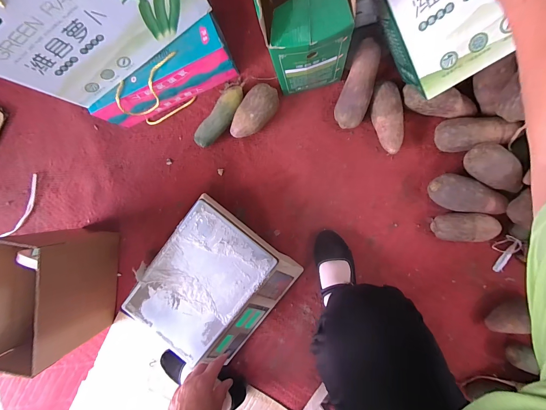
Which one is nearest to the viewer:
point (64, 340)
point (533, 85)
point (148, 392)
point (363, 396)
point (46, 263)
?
point (533, 85)

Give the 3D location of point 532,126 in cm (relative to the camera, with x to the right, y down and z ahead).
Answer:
(23.7, -7.1, 25.2)

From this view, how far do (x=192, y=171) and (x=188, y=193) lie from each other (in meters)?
0.060

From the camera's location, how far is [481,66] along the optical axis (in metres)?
0.473

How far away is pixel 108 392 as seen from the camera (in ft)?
2.677

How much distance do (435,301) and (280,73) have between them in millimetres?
646

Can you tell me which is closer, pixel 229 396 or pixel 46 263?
pixel 46 263

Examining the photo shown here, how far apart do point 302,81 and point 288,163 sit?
19.6 centimetres

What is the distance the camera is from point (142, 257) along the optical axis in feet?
2.511

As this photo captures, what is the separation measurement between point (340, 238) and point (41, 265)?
638mm

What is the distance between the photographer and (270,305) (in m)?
0.709

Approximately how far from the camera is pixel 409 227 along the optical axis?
68.6cm

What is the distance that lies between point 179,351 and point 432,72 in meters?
0.796

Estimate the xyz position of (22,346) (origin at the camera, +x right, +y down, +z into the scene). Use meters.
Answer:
(-0.598, 0.338, 0.658)

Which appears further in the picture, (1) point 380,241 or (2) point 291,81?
(1) point 380,241

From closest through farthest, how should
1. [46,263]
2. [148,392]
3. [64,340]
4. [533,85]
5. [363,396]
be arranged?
[533,85] < [363,396] < [46,263] < [64,340] < [148,392]

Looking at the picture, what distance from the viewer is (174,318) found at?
0.661 metres

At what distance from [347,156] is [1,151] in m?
1.001

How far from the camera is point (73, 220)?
0.804m

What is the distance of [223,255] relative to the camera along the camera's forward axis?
2.088 feet

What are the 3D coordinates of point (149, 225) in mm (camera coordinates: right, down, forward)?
(-341, 57, 759)

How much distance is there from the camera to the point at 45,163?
804 millimetres

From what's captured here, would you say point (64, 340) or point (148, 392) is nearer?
point (64, 340)
